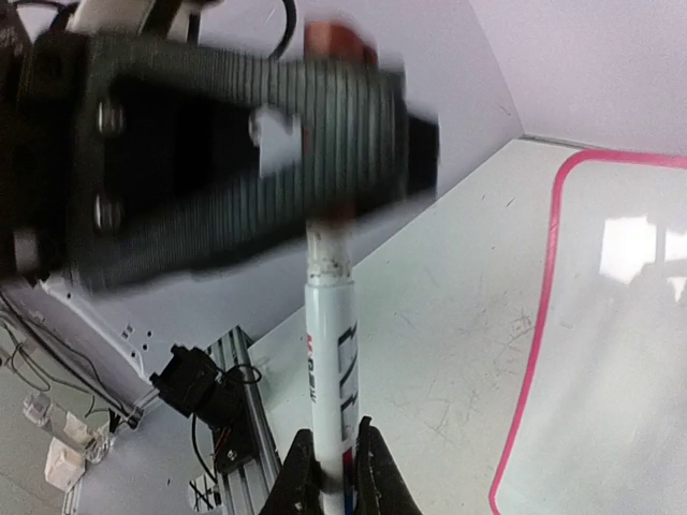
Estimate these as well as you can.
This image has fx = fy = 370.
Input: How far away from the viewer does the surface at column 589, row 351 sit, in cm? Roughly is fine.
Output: 17
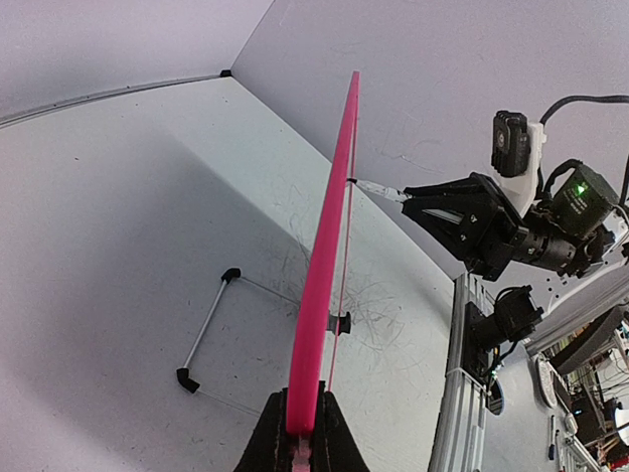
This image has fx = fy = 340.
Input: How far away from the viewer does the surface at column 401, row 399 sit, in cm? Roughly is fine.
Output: 43
